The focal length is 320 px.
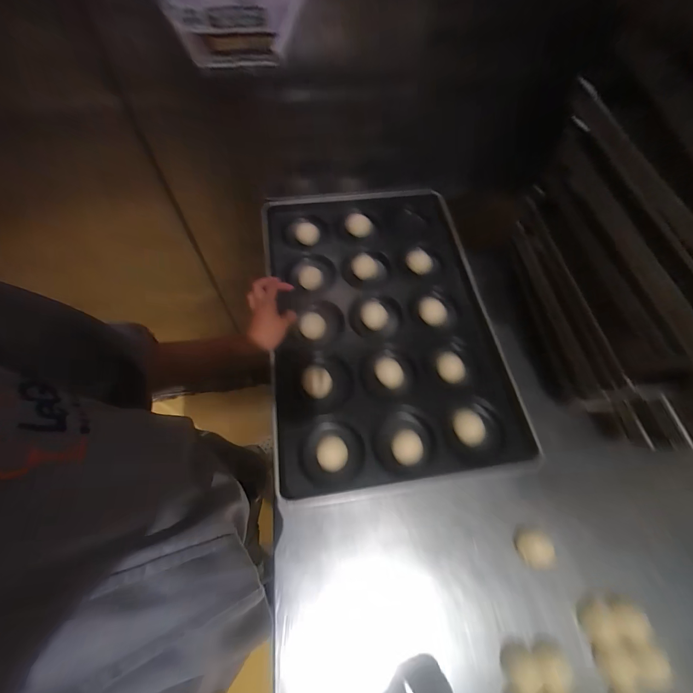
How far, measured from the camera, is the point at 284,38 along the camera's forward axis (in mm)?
482

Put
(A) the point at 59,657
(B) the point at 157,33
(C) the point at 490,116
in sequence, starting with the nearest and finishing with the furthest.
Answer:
(A) the point at 59,657, (B) the point at 157,33, (C) the point at 490,116

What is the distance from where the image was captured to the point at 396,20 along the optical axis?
49.8cm

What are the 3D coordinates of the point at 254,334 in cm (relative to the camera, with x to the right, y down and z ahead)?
(-13.9, -1.9, 48.5)

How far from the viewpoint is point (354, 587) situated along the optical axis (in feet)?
1.56

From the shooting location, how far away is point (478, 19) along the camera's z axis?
20.81 inches

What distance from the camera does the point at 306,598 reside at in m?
0.47

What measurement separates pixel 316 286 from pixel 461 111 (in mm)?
545

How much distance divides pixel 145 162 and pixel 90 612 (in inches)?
28.55

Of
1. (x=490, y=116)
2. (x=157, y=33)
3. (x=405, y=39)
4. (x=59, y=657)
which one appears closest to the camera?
(x=59, y=657)

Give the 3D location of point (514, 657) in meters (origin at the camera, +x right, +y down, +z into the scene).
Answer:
(0.230, 0.424, 0.439)

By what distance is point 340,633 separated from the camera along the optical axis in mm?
451

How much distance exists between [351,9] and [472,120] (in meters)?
0.46

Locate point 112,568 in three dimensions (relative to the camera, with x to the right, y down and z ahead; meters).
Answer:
(-0.130, 0.124, 0.179)

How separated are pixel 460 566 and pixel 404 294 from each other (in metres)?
0.47

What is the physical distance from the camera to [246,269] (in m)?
0.82

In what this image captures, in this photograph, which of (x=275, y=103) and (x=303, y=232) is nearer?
(x=275, y=103)

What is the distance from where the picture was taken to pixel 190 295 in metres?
0.87

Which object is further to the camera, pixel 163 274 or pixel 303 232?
pixel 163 274

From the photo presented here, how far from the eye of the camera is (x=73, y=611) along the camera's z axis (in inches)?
6.18

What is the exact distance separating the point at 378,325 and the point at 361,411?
175mm

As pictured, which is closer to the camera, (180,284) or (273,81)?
(273,81)

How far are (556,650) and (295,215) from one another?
0.84 meters
